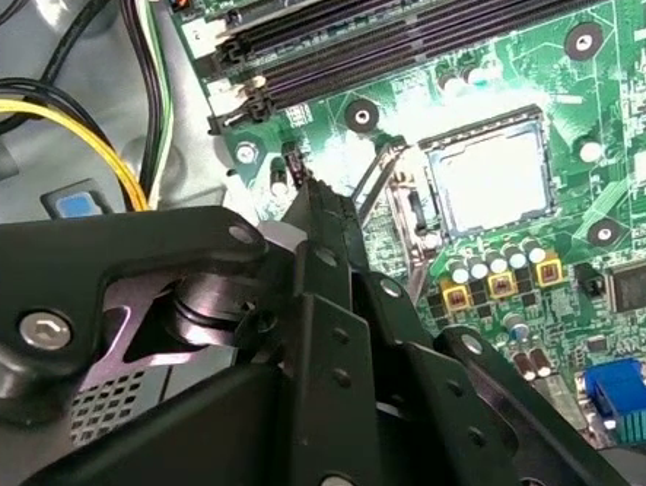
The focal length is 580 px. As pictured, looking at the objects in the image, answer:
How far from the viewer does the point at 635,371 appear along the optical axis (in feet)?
0.846

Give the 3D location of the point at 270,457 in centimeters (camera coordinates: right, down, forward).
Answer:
(-0.7, 2.7, 7.2)

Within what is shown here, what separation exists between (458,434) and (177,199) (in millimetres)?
172

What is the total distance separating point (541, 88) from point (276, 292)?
0.457 ft

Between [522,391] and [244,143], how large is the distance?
0.135 m

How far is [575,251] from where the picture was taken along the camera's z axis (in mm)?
237

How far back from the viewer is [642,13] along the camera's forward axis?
19.3 cm

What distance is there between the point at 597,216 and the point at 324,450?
0.194 metres

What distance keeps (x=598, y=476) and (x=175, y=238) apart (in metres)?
0.081

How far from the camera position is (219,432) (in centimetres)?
7.2

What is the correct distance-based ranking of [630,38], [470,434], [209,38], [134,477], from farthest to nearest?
[630,38], [209,38], [470,434], [134,477]

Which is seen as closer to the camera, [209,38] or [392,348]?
[392,348]

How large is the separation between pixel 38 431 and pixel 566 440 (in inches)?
3.32

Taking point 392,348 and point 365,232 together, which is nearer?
point 392,348

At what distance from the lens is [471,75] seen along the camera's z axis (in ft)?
0.661

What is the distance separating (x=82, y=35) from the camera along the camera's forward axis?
201 mm

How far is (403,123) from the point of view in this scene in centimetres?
20.9

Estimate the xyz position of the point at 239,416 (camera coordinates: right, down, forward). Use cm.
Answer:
(-1.1, 2.3, 7.6)

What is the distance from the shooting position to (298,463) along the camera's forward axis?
6.5 centimetres

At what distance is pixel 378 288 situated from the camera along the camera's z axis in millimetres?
129

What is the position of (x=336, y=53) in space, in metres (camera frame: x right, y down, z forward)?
(0.004, -0.063, 0.193)

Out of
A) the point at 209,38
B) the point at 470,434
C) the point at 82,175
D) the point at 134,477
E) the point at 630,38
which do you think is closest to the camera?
the point at 134,477

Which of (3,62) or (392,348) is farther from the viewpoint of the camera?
(3,62)
